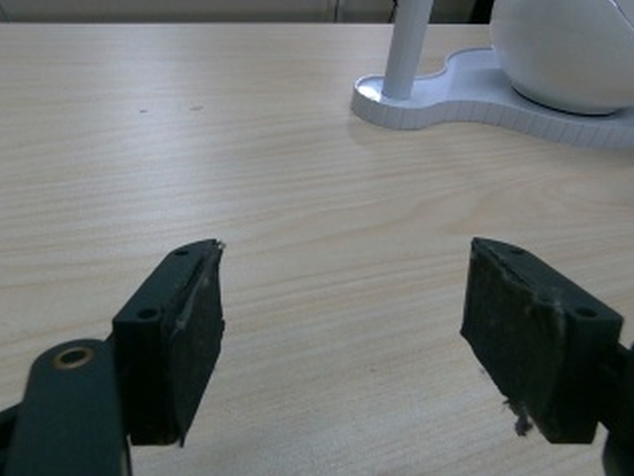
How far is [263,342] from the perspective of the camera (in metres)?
0.148

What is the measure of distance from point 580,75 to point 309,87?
178 mm

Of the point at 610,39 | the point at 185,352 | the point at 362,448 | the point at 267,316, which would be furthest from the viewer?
the point at 610,39

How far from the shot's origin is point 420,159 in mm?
259

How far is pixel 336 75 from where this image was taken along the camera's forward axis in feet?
1.162

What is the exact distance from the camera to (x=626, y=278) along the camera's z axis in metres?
0.196

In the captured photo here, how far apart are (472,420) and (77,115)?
263mm

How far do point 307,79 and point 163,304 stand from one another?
0.302 m

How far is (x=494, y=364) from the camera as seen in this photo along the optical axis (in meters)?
0.090

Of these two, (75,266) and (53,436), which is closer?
(53,436)

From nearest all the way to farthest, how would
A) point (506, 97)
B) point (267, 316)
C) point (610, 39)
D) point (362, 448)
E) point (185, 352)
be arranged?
1. point (185, 352)
2. point (362, 448)
3. point (267, 316)
4. point (610, 39)
5. point (506, 97)

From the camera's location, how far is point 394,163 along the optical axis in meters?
0.253

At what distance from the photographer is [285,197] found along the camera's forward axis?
214mm

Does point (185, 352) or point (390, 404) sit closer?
point (185, 352)

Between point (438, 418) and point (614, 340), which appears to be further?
point (438, 418)

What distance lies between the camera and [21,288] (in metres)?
0.154

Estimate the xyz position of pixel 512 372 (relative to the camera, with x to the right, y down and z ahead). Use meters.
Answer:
(0.037, 0.026, 0.083)

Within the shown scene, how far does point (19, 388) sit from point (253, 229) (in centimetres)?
10.2

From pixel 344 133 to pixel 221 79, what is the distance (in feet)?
0.370

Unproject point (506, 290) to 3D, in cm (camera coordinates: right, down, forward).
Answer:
(3.6, 1.0, 8.4)

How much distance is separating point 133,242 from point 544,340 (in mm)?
156

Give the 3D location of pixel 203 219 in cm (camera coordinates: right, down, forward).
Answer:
(-5.1, -0.8, 19.5)

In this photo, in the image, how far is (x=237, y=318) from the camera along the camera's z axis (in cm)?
15.5
